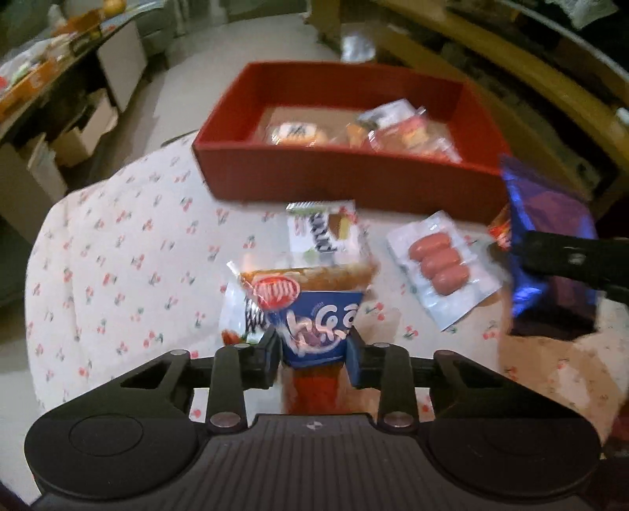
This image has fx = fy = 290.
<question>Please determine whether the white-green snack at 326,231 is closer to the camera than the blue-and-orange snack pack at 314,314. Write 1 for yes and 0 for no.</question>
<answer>0</answer>
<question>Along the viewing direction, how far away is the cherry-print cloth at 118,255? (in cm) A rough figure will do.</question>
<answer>24 centimetres</answer>
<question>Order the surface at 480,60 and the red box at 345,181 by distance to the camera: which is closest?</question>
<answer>the red box at 345,181</answer>
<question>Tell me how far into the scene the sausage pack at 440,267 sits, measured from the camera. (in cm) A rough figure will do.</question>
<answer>22 centimetres</answer>
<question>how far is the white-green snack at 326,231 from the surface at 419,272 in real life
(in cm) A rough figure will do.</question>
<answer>8 centimetres</answer>
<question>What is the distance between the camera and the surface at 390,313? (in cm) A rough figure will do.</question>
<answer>22 centimetres</answer>
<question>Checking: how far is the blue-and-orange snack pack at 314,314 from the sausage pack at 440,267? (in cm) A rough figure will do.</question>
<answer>14 centimetres</answer>
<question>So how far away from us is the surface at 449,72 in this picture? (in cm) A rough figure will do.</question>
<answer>40 centimetres</answer>
